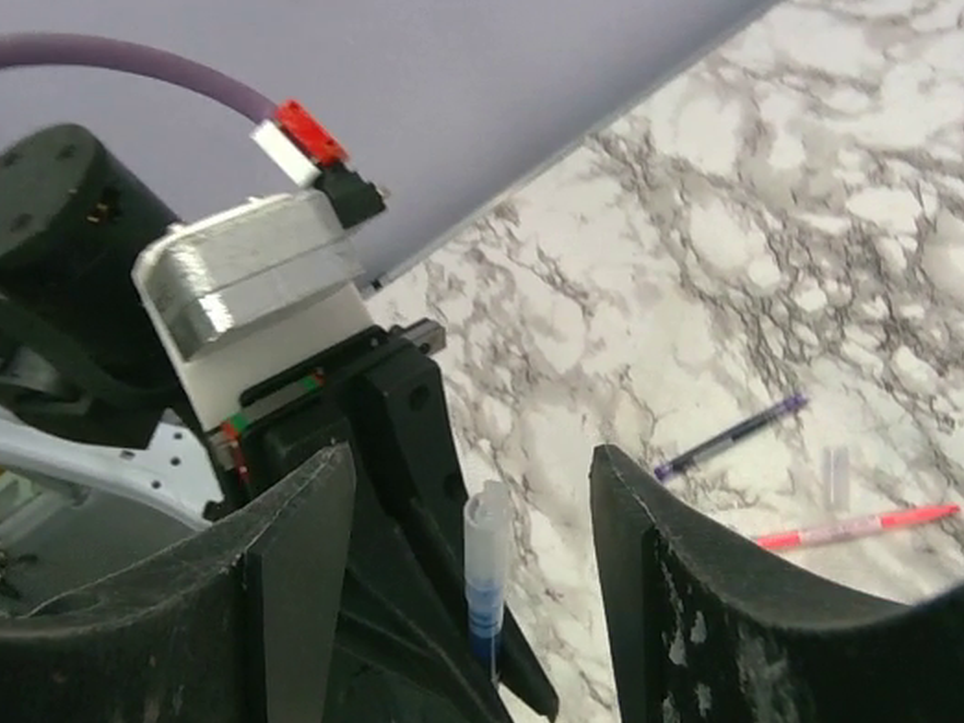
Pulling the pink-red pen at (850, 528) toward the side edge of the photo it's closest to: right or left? right
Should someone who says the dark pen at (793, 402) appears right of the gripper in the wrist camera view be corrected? no
